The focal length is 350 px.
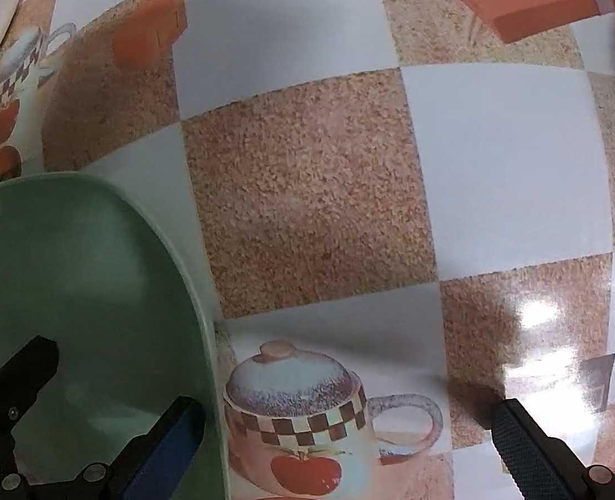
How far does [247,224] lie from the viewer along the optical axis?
10.5 cm

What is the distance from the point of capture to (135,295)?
115mm

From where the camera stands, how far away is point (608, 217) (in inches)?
3.25

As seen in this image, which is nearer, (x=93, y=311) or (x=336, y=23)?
(x=336, y=23)

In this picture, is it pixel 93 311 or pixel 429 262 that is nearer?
pixel 429 262

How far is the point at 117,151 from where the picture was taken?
11.2 cm

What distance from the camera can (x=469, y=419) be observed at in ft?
0.32

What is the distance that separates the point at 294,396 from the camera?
108 mm

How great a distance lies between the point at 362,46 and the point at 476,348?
0.335 feet

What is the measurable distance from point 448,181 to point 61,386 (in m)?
0.19

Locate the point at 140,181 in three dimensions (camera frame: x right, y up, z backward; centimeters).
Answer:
(-6.0, 2.6, -11.1)

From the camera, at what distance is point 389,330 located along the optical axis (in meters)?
0.10

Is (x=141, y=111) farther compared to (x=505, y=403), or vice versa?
(x=141, y=111)

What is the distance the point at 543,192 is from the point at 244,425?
13.0 centimetres

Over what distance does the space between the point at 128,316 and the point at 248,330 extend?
5.0cm

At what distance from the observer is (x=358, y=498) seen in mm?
108

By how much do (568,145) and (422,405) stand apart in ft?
0.33

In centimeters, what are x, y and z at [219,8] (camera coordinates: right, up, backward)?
(-3.4, 8.9, -10.0)

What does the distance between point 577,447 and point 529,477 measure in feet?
0.18

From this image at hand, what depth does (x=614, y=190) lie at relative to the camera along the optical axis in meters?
0.08

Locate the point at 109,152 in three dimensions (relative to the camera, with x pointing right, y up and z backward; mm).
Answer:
(-76, 39, -113)
